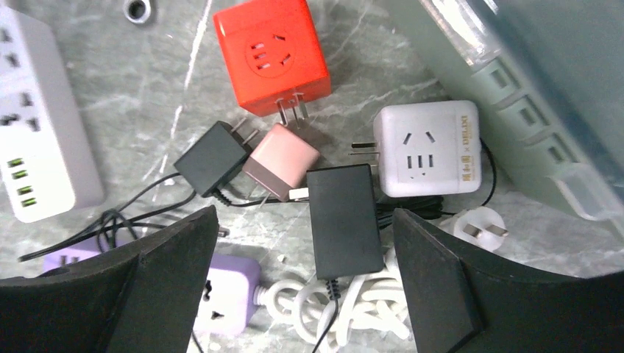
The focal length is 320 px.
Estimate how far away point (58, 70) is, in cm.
25.6
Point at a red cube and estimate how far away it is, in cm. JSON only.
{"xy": [268, 51], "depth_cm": 19.3}
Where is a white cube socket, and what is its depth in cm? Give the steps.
Position in the image: (427, 147)
Endpoints: (378, 153), (481, 144)
Apparent size = √((481 - 378)² + (153 - 144)²) = 103 px
True size ≈ 6.1 cm
Distance = focal length · true size / apparent size = 320 · 6.1 / 103 = 19.0 cm
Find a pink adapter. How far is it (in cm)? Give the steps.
Position in the image: (282, 163)
Endpoints: (262, 185), (299, 137)
Apparent size = √((299 - 262)² + (185 - 137)²) = 61 px
True size ≈ 4.3 cm
Distance = focal length · true size / apparent size = 320 · 4.3 / 61 = 22.6 cm
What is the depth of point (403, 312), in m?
0.218
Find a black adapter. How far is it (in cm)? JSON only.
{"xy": [344, 220], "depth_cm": 20.7}
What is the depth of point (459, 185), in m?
0.191
